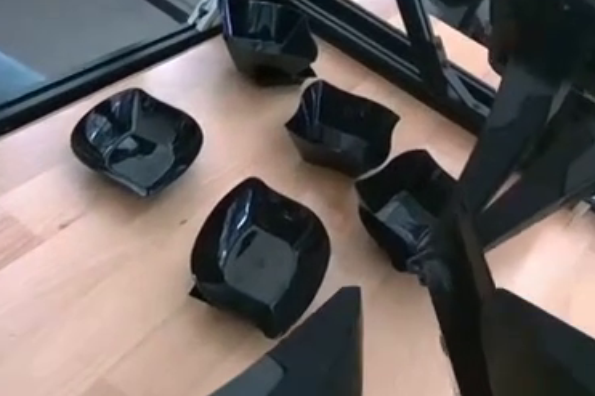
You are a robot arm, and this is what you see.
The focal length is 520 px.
The lateral offset of the glossy black mini plate located at (262,250) from the gripper fingertips is 9.2cm left.
